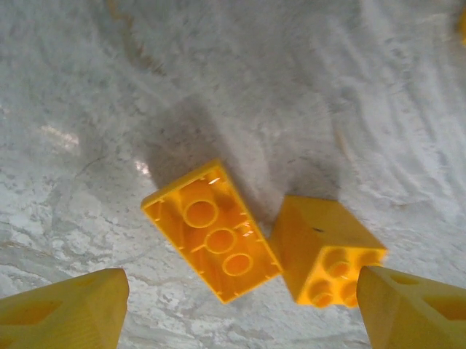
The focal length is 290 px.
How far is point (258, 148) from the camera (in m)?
0.124
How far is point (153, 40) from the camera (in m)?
0.097
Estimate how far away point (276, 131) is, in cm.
12.3
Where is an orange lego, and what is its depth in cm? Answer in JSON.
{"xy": [320, 251], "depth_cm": 10.7}
